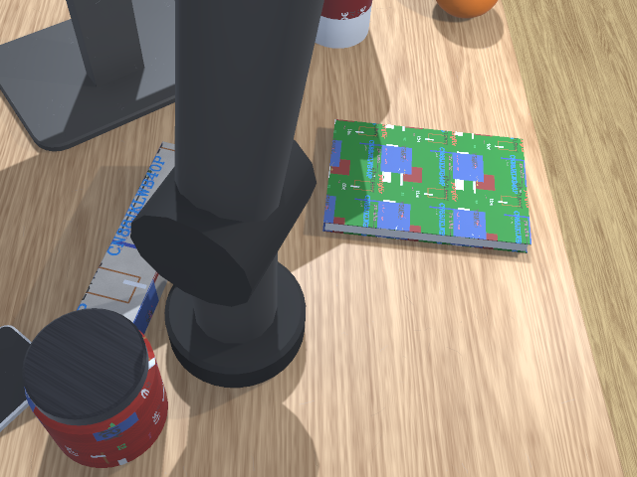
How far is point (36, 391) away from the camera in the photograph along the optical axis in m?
0.477

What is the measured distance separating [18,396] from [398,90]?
0.482 meters

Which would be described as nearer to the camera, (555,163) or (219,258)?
(219,258)

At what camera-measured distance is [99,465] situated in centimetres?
53.7

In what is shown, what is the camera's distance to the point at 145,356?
49.6 centimetres

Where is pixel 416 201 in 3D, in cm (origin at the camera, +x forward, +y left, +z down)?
(68.8, -9.2, -3.5)

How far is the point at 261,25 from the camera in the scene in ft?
1.000

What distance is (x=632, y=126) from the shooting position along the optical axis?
198.2 cm

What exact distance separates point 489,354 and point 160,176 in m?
0.329

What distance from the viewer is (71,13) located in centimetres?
69.9

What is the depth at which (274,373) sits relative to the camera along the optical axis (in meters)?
0.587

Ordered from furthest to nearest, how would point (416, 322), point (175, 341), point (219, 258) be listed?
point (416, 322) → point (175, 341) → point (219, 258)

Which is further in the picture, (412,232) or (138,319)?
(412,232)

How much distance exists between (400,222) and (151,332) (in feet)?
0.796

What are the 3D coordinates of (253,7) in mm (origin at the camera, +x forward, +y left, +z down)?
(296, 26, -94)

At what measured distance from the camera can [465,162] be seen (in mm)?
718

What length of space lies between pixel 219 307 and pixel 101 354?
8.7 centimetres

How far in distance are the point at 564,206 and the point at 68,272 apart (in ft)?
4.732

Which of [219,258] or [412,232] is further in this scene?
[412,232]

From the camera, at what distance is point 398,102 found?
781mm

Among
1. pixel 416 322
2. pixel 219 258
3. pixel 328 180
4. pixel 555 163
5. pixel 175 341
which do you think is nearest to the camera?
pixel 219 258

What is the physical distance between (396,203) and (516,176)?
125 millimetres

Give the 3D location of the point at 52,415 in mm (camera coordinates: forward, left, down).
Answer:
(471, 172, 115)
